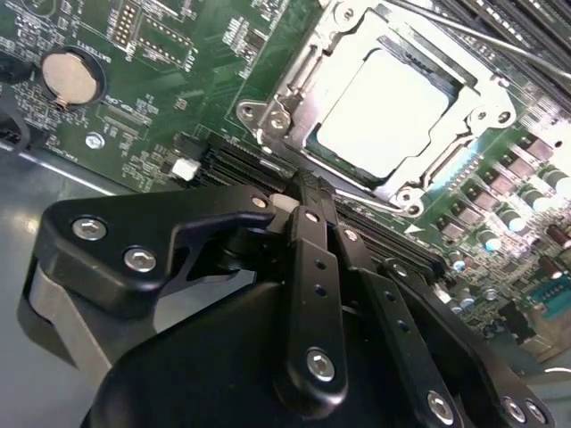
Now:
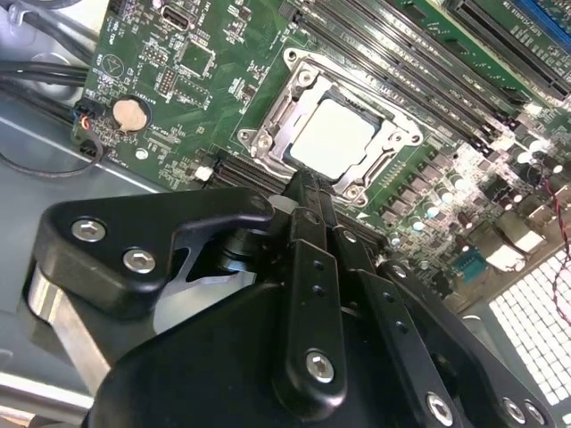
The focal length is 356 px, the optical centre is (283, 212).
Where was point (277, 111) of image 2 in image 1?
[300, 72]
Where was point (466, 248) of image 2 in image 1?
[557, 274]
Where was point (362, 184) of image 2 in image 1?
[419, 185]
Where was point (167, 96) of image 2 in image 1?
[127, 49]
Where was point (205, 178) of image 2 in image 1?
[188, 177]
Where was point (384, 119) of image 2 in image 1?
[463, 84]
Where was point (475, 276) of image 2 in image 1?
[564, 311]
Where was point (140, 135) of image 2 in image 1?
[91, 113]
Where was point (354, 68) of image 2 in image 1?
[423, 0]
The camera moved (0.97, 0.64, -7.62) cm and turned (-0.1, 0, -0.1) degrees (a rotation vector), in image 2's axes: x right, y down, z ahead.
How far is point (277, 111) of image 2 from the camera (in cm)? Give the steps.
In image 1: (300, 72)
Lens distortion: small
Without the rotation = (300, 72) rotated by (0.1, 0, 0.1) degrees = (300, 71)
Parallax in y = 71 - 111 = -40 px
Pixels from centre = 71 - 212 = -141 px
Depth = (focal length * move down - pixels from centre * move ahead) / parallax = (356 * 0.64 - (-141) * (-7.62)) / (-40) = (227.84 - 1074.42) / (-40) = -846.58 / (-40) = 21.2 cm
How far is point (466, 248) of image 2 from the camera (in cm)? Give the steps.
In image 1: (557, 274)
Lens distortion: small
Without the rotation = (557, 274) rotated by (0.1, 0, 0.1) degrees = (557, 274)
Parallax in x = 557 - 466 = 91 px
Pixels from centre = 557 - 283 = 274 px
Depth = (focal length * move right - pixels from centre * move ahead) / parallax = (356 * 0.97 - 274 * (-7.62)) / 91 = (345.32 - (-2087.88)) / 91 = 2433.2 / 91 = 26.7 cm
